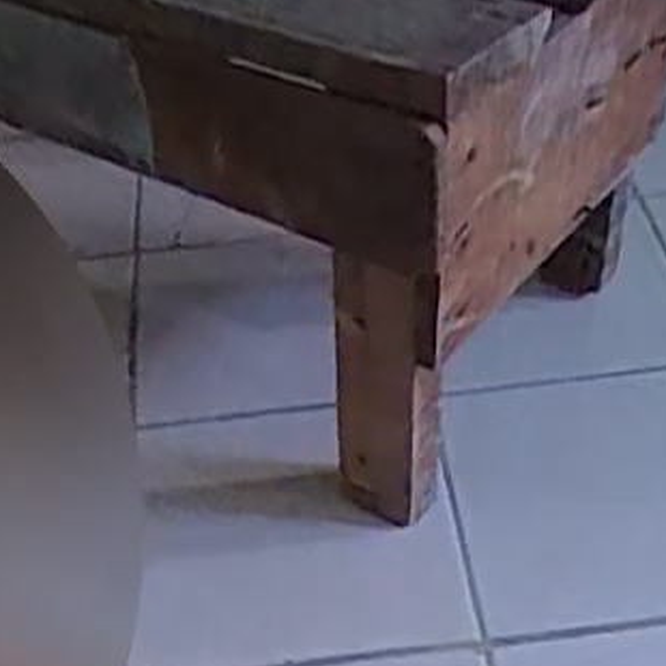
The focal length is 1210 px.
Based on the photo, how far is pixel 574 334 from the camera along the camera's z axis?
0.94 metres

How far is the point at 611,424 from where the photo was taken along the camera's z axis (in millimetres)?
872

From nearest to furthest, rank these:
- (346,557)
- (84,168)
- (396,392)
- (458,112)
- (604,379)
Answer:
(458,112), (396,392), (346,557), (604,379), (84,168)

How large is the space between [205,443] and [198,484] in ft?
0.10

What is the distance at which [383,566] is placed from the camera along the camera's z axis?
0.78 m

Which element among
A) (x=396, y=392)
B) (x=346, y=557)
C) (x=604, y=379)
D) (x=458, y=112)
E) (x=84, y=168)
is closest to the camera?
(x=458, y=112)

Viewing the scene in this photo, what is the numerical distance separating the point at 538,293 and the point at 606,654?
1.066ft

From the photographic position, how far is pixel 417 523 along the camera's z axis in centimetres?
76.8

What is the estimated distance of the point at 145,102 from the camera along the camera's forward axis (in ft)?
2.26

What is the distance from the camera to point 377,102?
0.59m

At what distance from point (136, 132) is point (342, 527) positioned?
0.29 meters

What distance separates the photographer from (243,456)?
856mm

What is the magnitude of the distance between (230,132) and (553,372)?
34.8cm

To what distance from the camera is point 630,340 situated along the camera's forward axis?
0.92 meters

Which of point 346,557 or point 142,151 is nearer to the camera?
point 142,151

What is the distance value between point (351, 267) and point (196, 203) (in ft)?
1.34

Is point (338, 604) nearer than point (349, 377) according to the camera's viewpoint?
No

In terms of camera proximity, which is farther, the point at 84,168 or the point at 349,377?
the point at 84,168

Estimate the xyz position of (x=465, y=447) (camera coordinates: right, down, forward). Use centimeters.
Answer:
(9.7, 8.4, 88.4)

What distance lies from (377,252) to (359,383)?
121mm

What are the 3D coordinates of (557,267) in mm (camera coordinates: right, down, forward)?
(177, -52, 947)

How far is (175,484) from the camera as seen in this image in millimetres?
862

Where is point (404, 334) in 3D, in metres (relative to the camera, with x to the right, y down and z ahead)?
(0.040, 0.001, 0.662)
